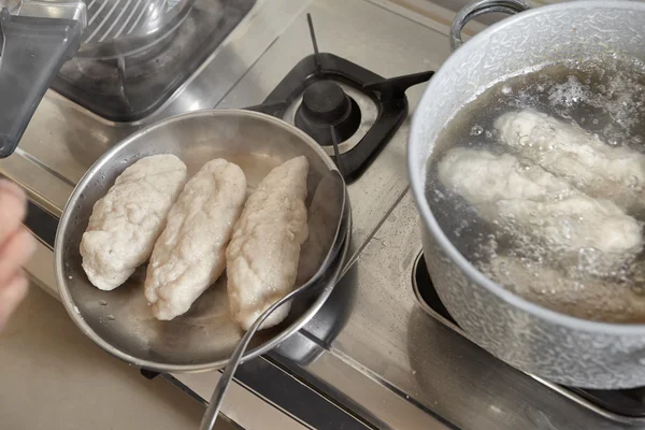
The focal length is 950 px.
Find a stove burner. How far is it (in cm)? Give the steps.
Location: (341, 106)
Edges: (276, 87), (399, 126)
Size in pixels = √((399 - 276)² + (126 - 87)²) = 129 px
Actual size ≈ 10.8 cm
Distance from the camera = focal length · actual size / size in pixels = 950 · 10.8 / 129 = 79.5 cm
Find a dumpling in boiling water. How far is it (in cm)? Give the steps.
Location: (539, 204)
Edges: (440, 163), (640, 247)
Size in pixels = √((640 - 440)² + (247 - 163)²) = 217 px
Actual size ≈ 14.3 cm
Distance from the camera = focal length · actual size / size in pixels = 950 · 14.3 / 217 = 62.6 cm
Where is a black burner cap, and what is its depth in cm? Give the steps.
Location: (328, 113)
Edges: (304, 91), (352, 134)
Size in pixels = √((352 - 304)² + (134 - 91)²) = 64 px
Actual size ≈ 5.3 cm
Distance from the camera = focal length · actual size / size in pixels = 950 · 5.3 / 64 = 78.7 cm
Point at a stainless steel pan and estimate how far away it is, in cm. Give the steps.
Location: (210, 312)
Edges: (111, 353), (276, 120)
Size in pixels = √((276 - 111)² + (353 - 120)²) = 286 px
Actual size ≈ 22.4 cm
Distance from the camera = focal length · actual size / size in pixels = 950 · 22.4 / 286 = 74.4 cm
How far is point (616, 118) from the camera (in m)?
0.667
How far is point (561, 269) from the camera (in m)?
0.604
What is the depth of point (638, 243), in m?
0.612
